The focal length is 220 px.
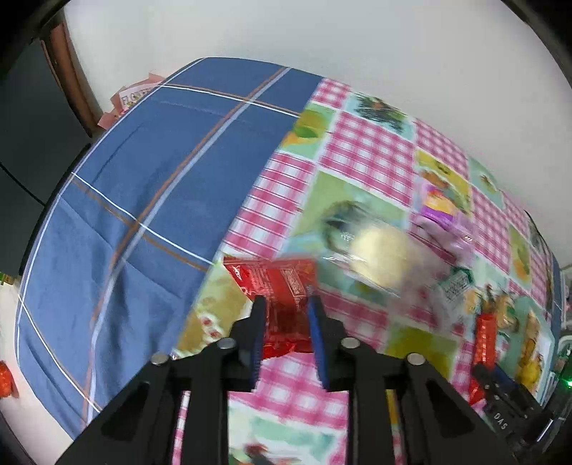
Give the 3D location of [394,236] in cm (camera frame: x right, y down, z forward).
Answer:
(9.1, -0.8, 16.6)

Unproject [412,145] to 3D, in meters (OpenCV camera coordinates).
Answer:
(0.191, -0.150, 0.262)

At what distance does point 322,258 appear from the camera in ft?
0.648

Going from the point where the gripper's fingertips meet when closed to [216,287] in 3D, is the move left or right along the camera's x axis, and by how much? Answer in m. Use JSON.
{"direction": "left", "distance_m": 0.058}

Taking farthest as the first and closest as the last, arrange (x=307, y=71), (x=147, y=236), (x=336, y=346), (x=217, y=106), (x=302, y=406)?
(x=307, y=71) > (x=217, y=106) > (x=147, y=236) > (x=302, y=406) > (x=336, y=346)

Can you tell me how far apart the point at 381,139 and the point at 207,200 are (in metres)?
0.241

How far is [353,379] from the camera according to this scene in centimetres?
6.4

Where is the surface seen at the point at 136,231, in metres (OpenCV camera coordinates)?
(-0.150, -0.014, 0.186)

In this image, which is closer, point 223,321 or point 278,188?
point 223,321

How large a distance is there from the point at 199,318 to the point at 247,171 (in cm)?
15.3

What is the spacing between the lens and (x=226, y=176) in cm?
21.8

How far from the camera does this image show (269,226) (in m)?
0.203

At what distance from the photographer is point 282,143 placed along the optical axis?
0.785 ft

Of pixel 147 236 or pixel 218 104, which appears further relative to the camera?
pixel 218 104

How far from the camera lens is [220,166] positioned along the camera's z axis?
22.2 cm

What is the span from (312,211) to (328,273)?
0.063 meters

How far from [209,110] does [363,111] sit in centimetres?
22.7

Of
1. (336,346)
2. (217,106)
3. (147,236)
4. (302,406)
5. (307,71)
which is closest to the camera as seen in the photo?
(336,346)

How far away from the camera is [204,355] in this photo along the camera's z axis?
0.069 metres

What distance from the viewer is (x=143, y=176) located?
8.22 inches

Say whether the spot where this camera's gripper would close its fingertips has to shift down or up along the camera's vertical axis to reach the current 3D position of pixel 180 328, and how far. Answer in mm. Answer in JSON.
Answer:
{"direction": "down", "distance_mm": 37}

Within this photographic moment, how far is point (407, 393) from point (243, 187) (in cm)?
21.2

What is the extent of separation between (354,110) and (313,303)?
296mm

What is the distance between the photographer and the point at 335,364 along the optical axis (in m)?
0.069

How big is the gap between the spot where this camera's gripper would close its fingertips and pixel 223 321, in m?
0.071

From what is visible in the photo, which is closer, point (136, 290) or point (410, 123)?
point (136, 290)

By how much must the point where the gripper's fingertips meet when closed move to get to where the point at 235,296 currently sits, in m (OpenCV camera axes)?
(-0.042, 0.008, 0.049)
